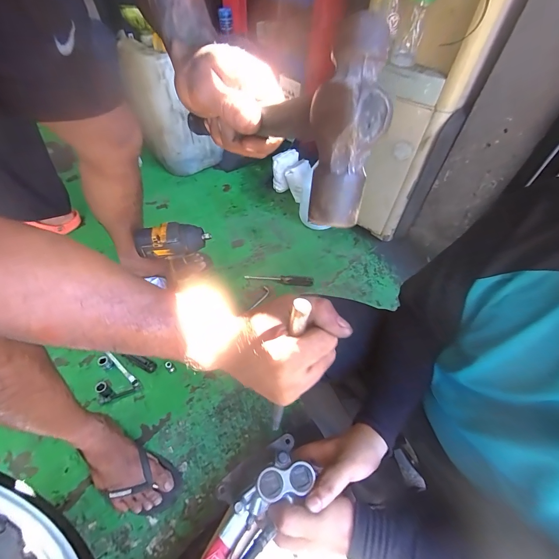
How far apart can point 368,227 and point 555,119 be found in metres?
0.574

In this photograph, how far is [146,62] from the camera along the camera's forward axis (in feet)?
3.341

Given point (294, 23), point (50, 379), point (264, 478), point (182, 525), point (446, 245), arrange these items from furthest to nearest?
point (294, 23) → point (446, 245) → point (182, 525) → point (50, 379) → point (264, 478)

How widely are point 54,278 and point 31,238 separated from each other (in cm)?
3.7

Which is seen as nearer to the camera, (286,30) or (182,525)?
(182,525)

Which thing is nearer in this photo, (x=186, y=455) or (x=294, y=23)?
(x=186, y=455)

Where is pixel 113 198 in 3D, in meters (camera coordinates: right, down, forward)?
(-0.373, -0.183, 0.662)

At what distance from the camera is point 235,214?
121.5 centimetres

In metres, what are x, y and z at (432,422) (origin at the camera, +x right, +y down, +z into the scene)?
(0.254, 0.238, 0.489)

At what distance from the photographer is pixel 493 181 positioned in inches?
32.35

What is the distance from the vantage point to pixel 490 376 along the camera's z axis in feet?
1.224

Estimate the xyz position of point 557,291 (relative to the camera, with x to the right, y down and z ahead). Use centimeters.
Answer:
(26.4, 1.2, 28.0)

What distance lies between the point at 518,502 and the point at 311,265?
782 mm

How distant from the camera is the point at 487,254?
15.67 inches

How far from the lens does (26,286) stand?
0.210m

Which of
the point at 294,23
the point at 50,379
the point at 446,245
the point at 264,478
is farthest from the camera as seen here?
the point at 294,23

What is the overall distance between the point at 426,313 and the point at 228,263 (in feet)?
2.263

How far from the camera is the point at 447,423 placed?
43.4 centimetres

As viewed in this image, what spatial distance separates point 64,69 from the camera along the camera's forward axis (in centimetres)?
45.6

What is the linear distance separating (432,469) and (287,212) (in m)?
0.970

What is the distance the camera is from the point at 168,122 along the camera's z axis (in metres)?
1.131

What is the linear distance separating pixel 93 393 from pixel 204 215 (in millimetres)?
725
